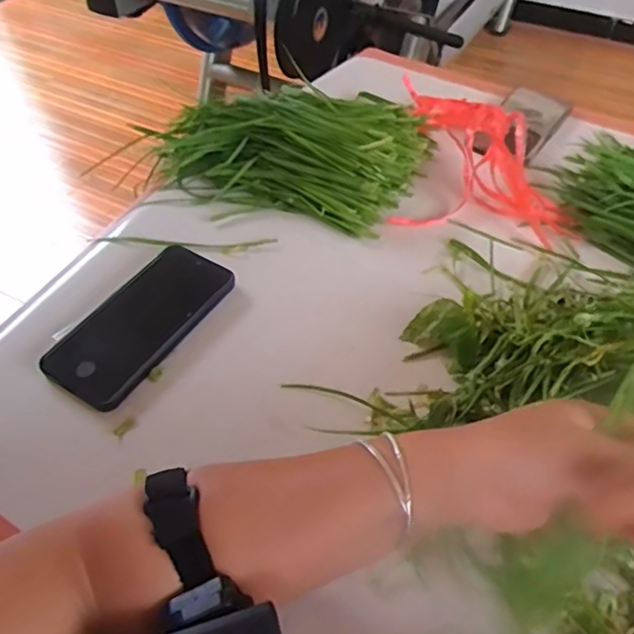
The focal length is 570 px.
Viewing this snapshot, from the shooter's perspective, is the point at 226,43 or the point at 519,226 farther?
the point at 226,43

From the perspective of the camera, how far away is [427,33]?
4.821ft

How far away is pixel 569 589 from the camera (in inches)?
13.11

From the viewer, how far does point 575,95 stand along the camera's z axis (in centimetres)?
208.5

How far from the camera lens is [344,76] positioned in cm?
83.5

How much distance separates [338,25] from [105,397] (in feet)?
3.875

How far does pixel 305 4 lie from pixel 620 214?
88.2 centimetres

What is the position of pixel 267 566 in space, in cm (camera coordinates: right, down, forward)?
(-2.5, 12.7, 29.2)

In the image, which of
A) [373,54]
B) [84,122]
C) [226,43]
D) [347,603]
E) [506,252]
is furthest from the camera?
[84,122]

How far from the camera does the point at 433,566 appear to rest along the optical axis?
1.192ft

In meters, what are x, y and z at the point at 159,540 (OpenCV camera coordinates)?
(-0.078, 0.111, 0.286)

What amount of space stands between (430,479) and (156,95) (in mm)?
2037

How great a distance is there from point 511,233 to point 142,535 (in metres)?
0.450

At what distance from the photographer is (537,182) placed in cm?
64.0

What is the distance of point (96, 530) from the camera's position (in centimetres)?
28.9

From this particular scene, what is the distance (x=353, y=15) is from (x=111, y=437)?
1253 mm

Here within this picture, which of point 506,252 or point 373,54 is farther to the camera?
point 373,54

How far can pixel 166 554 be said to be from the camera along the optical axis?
0.286 meters

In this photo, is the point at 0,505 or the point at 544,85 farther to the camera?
the point at 544,85

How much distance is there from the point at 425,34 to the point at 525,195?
107.4 cm

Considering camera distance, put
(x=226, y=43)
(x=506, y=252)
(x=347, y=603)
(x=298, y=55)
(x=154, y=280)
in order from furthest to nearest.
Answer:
(x=226, y=43) > (x=298, y=55) > (x=506, y=252) > (x=154, y=280) > (x=347, y=603)

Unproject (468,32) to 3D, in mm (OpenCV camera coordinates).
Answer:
(542, -1022, 2060)

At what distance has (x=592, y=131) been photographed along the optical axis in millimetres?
696
